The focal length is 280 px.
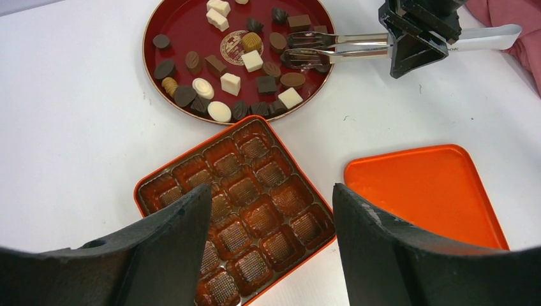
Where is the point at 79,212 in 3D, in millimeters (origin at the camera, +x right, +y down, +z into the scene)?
(-259, 78, 361)

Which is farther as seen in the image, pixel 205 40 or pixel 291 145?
pixel 205 40

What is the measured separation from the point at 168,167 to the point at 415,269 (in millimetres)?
314

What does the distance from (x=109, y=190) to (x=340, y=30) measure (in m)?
0.44

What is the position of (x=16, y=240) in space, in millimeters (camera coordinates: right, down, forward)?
(-330, 111, 348)

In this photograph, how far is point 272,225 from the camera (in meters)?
0.33

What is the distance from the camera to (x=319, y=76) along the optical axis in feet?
1.40

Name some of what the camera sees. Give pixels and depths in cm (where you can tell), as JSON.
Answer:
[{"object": "chocolate", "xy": [252, 60], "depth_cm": 42.1}, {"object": "pink cloth", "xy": [523, 38]}, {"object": "orange box", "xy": [245, 189], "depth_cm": 34.2}, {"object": "red plate", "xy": [185, 25], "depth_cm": 45.9}]

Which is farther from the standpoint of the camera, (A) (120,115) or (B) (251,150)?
(A) (120,115)

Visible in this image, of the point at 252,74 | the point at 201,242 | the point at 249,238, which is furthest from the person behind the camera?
the point at 252,74

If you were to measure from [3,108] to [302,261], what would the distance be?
48.6cm

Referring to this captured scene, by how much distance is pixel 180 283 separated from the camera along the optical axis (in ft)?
0.32

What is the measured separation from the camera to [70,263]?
0.148 ft

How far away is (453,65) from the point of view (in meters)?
0.45

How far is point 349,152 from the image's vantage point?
399mm

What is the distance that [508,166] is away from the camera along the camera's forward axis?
0.40 meters

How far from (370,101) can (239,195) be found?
250mm

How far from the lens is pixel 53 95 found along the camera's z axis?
0.42 meters
